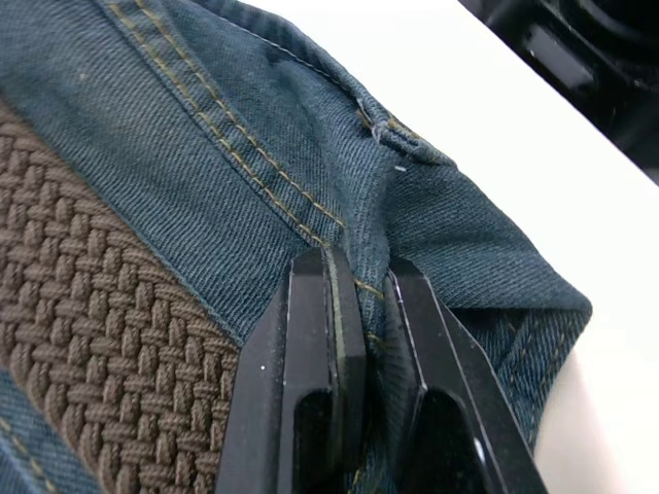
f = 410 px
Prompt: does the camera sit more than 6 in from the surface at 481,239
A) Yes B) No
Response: B

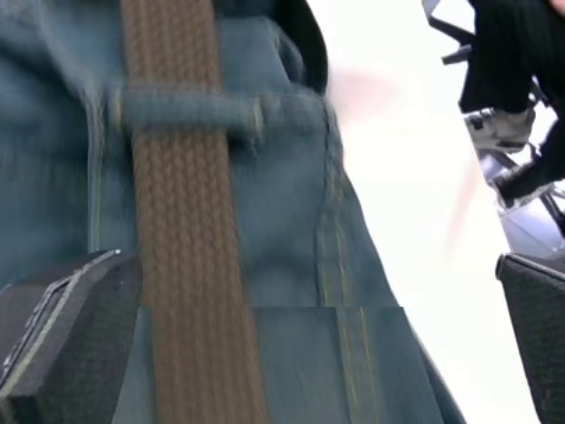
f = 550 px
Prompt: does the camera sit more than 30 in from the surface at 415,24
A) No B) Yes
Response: A

